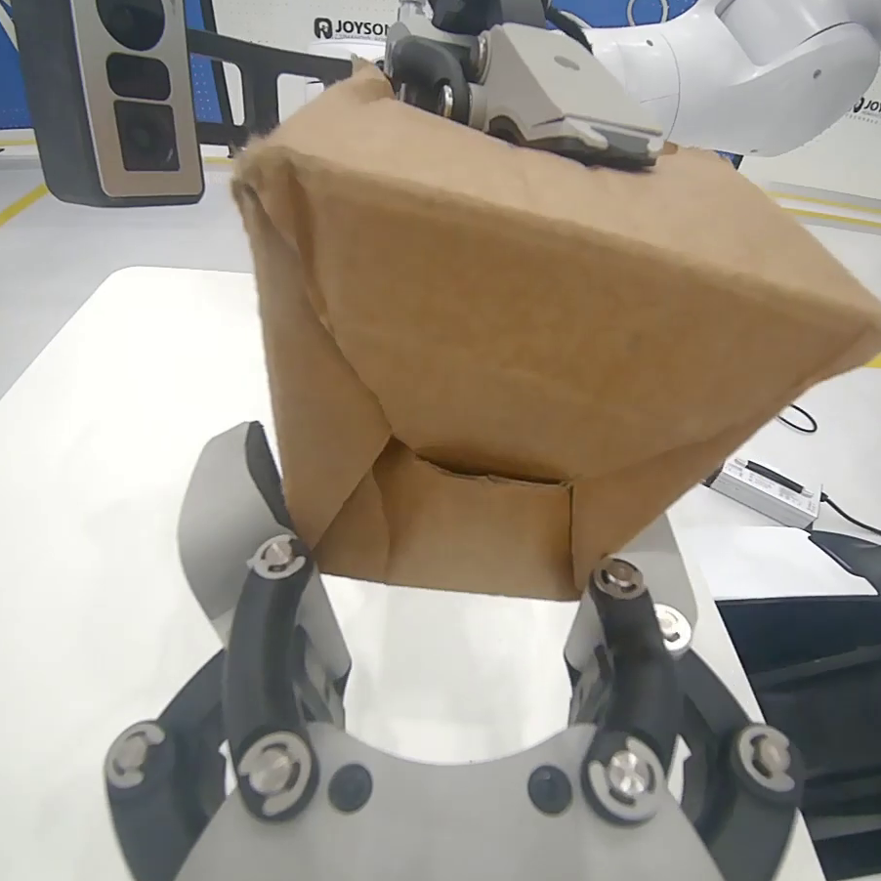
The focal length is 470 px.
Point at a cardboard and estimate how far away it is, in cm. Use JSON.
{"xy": [511, 349], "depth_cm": 6.1}
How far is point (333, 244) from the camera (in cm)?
5.2
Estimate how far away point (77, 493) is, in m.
0.341
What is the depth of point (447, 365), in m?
0.063
